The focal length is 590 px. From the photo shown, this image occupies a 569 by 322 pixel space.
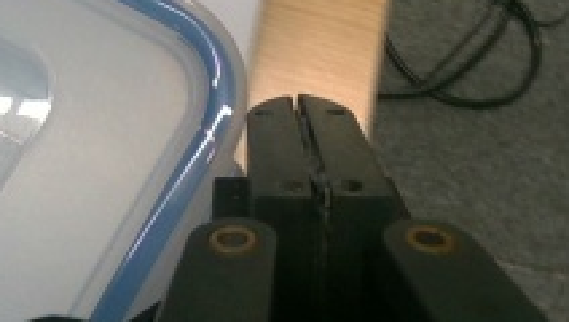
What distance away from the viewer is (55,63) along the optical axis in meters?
0.170

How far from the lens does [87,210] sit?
0.159 meters

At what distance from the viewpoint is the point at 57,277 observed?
15.2 centimetres

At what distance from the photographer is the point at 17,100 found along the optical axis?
166 mm

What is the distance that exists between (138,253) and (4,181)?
0.044 m

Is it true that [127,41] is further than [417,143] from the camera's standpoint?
No

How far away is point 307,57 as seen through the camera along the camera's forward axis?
0.188 meters

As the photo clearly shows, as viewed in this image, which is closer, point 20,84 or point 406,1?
point 20,84

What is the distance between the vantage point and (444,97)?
2.878 ft

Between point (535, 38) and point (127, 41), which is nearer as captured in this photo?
point (127, 41)

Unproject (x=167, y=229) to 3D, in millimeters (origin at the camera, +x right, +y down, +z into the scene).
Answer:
(-32, 19, 160)

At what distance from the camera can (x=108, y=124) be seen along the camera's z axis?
6.56 inches

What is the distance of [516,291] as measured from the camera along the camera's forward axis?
0.066 metres

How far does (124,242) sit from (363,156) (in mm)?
88

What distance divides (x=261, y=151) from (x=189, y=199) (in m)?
0.072

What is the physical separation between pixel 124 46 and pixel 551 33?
885 mm

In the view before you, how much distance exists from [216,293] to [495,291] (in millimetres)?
30

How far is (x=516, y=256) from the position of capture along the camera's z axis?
0.848 m

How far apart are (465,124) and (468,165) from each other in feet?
0.195

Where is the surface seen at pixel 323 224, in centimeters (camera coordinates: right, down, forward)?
(0.5, 0.9, 8.4)

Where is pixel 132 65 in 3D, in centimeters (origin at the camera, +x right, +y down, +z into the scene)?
(-4.6, -2.9, 17.2)
